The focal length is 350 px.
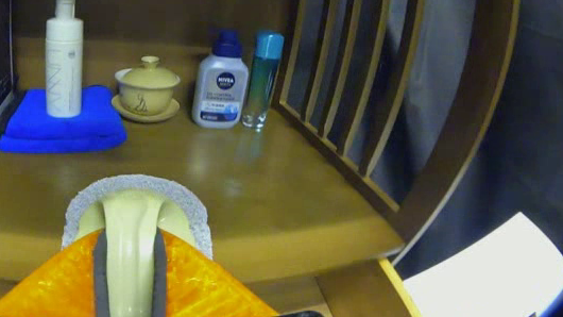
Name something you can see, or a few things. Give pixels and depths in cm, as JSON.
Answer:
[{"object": "white pump bottle", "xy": [64, 54], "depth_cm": 29.4}, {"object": "blue cap", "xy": [227, 43], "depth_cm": 37.8}, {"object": "folded blue cloth", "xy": [65, 129], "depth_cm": 29.7}, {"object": "small lidded yellow cup", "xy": [148, 86], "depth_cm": 36.2}, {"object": "slim blue bottle", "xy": [265, 76], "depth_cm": 42.7}]

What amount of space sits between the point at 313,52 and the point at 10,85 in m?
0.398

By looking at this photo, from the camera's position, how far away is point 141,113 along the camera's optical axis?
383mm

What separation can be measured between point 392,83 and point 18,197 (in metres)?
0.355

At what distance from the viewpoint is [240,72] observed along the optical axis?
1.315 feet

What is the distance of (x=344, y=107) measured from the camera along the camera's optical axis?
16.12 inches

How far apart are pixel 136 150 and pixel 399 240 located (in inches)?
11.36

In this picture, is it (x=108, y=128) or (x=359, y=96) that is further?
(x=359, y=96)

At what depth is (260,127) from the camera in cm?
46.8

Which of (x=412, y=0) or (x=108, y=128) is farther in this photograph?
(x=108, y=128)

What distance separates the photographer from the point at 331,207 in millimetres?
340

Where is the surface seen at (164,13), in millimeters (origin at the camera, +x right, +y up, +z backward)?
(-147, 221, -406)

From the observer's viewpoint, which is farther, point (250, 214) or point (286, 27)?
point (286, 27)

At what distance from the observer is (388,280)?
0.952 feet

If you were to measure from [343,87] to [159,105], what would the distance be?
8.75 inches

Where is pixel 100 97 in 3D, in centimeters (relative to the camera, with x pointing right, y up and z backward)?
(-22.5, 8.5, -38.6)

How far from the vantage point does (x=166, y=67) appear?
17.76 inches

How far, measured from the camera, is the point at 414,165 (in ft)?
3.191
